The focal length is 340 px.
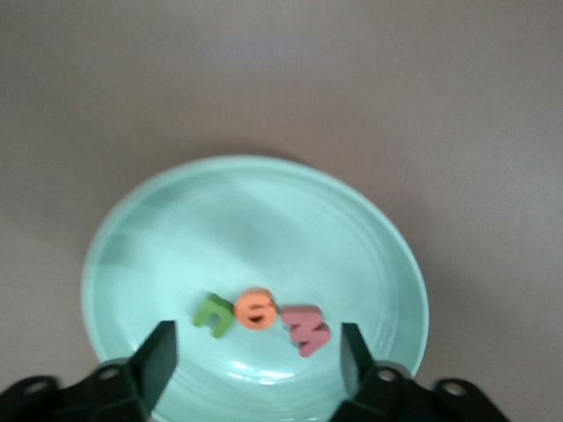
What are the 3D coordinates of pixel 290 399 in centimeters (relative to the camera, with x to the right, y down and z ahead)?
(0.5, 12.7, 23.0)

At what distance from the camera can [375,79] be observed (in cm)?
17.5

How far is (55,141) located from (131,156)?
0.046m

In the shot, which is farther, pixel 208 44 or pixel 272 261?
pixel 272 261

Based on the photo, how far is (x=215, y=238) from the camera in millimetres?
199

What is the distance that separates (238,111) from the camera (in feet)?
0.605

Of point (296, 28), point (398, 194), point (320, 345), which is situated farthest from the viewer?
point (320, 345)

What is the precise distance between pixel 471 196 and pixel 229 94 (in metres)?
0.145

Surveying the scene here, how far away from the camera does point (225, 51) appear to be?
176 mm

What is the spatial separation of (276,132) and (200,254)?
0.277ft

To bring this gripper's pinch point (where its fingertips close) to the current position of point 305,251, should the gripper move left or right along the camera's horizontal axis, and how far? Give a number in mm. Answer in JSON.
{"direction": "right", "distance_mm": 24}

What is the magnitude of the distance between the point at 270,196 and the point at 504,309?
6.33 inches

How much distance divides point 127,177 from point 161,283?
6.8cm

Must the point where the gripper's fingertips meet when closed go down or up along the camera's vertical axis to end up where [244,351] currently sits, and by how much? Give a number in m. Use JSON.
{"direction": "down", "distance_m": 0.032}

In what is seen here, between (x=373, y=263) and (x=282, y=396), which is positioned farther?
(x=282, y=396)

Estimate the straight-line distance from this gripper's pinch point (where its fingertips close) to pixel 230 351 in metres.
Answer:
0.073

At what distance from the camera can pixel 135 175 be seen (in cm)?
20.0

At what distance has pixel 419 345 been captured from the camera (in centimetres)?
19.2

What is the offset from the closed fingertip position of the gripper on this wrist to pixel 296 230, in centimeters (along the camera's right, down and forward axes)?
(1.8, -4.9, 2.9)

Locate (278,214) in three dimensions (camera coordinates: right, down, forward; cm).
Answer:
(-0.3, 0.1, 19.0)

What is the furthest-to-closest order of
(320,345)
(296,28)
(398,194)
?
(320,345)
(398,194)
(296,28)

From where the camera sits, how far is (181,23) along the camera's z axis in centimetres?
17.4

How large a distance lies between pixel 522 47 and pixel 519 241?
0.104 m

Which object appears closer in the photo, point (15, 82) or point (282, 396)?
point (15, 82)

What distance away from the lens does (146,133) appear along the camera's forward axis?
0.630ft

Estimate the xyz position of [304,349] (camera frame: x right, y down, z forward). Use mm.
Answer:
(13, 87, 214)

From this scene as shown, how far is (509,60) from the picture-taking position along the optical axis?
168mm
